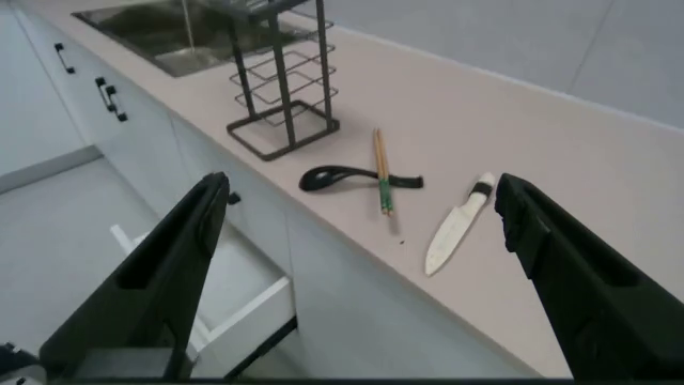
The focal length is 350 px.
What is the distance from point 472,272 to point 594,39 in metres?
0.553

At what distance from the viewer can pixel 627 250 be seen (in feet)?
1.240

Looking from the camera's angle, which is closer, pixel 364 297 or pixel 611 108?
pixel 364 297

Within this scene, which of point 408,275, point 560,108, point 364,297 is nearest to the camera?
point 408,275

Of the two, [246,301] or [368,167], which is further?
[246,301]

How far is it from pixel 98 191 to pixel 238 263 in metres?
1.001

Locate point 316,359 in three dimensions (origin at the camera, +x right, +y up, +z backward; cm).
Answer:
(-5.3, -38.6, -80.4)

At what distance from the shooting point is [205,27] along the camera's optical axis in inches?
46.97

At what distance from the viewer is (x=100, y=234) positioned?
1301mm

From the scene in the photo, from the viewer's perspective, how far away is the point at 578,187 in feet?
1.486

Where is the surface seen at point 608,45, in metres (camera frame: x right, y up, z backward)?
(0.479, 0.264, -0.613)

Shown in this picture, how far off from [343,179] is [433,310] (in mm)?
188

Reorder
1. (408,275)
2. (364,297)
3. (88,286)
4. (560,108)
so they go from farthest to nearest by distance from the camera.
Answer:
(88,286) > (560,108) > (364,297) > (408,275)

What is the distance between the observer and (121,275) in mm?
75

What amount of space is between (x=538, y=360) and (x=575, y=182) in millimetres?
273

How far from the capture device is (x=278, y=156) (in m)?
0.485

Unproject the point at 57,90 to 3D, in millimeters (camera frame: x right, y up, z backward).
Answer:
(-1183, 431, -1442)

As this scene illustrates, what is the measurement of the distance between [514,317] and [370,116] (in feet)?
1.205

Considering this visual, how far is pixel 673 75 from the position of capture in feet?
1.894

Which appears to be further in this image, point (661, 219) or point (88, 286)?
point (88, 286)

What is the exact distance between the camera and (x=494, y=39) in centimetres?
73.1

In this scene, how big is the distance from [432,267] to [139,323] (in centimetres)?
31.6

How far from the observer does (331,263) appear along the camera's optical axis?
18.63 inches
